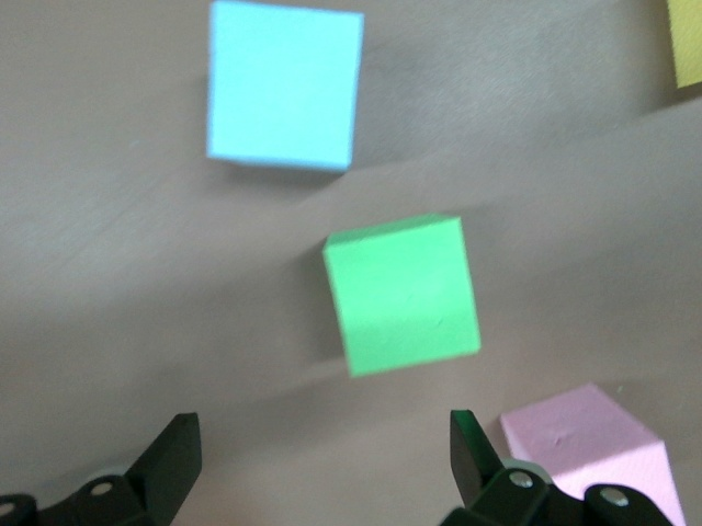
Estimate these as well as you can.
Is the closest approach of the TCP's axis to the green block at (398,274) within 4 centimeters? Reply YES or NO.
NO
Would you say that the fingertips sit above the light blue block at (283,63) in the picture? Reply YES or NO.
NO.
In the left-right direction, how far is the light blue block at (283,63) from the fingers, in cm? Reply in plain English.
The arm's lateral step to align the jaws with the light blue block at (283,63) is 1.7 centimeters to the left.
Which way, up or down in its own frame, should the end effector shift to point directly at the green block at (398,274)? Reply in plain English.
To aim directly at the green block at (398,274), the end effector must shift, in its own frame, up.
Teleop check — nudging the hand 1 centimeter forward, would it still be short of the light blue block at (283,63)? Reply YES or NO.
YES
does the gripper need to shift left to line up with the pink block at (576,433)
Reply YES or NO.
NO
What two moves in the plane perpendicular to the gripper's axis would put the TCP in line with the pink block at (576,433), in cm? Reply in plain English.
The in-plane displacement from the gripper axis to the pink block at (576,433) amounts to 13.2 centimeters to the right and 3.9 centimeters down.
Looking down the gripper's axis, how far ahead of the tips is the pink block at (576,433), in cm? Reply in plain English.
Depth-wise, along the approach, the pink block at (576,433) lies in front of the fingers by 5.9 centimeters.
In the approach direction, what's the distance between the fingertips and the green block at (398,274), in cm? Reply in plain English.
The gripper's remaining advance to be level with the green block at (398,274) is 3.0 centimeters.
